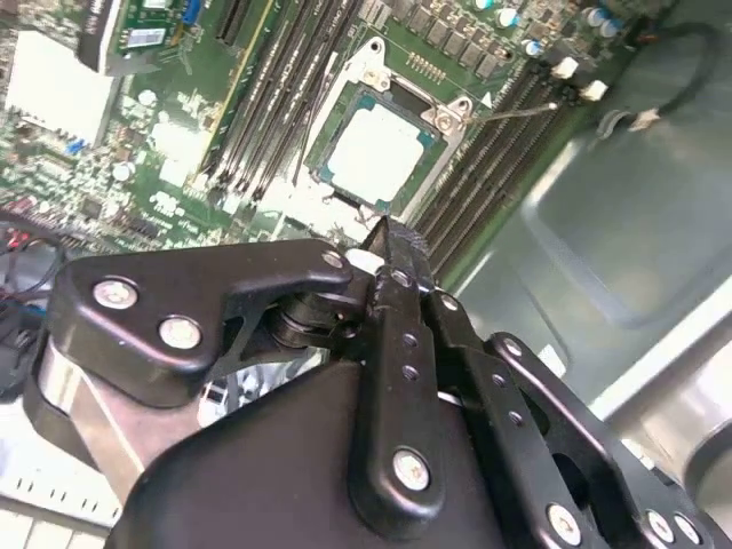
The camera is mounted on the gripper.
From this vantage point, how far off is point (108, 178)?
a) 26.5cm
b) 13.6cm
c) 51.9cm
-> a
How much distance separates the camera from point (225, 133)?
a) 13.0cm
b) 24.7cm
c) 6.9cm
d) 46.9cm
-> b
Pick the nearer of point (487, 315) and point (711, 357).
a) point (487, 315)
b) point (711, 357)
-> b
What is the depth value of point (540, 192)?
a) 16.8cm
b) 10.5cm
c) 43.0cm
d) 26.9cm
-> d
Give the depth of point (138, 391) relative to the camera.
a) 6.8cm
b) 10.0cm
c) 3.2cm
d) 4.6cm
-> a
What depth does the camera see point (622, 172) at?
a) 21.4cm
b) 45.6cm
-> a
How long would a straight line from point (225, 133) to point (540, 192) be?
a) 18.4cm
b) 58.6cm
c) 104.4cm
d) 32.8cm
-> a
